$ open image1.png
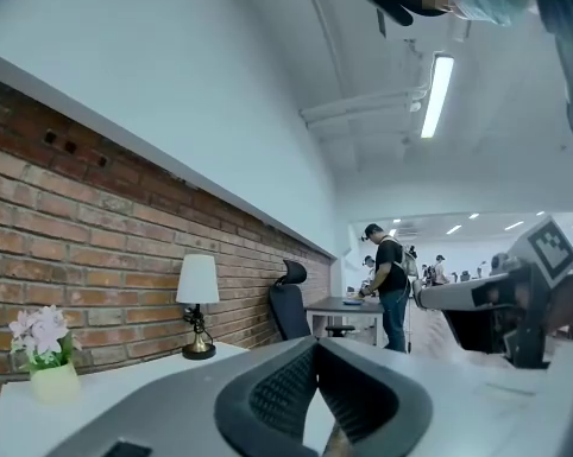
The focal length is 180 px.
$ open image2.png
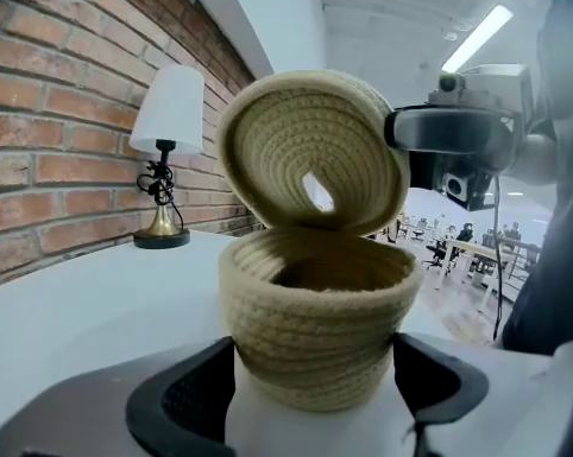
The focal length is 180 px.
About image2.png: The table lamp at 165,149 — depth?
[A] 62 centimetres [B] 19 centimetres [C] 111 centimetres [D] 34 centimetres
D

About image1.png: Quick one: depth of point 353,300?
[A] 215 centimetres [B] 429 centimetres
A

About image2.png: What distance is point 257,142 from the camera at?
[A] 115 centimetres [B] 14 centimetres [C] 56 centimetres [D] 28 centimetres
B

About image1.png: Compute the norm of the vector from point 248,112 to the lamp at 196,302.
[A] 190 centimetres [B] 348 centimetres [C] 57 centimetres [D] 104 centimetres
D

